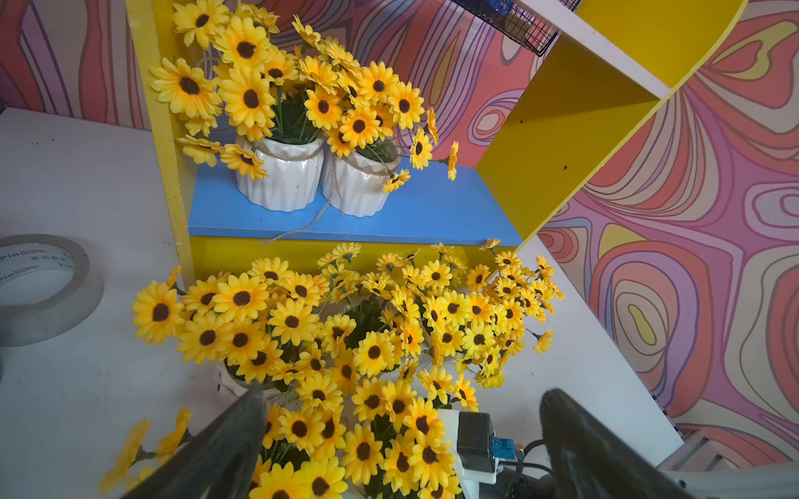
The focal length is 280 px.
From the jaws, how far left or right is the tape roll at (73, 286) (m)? 0.337 left
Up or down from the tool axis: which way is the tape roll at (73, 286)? down
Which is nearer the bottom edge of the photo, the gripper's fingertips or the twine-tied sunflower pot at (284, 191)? the gripper's fingertips
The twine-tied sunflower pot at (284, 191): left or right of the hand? left
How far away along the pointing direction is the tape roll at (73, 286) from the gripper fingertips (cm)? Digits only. 17.5
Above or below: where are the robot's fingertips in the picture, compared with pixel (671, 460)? above
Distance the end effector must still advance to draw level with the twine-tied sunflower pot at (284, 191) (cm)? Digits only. 23.0
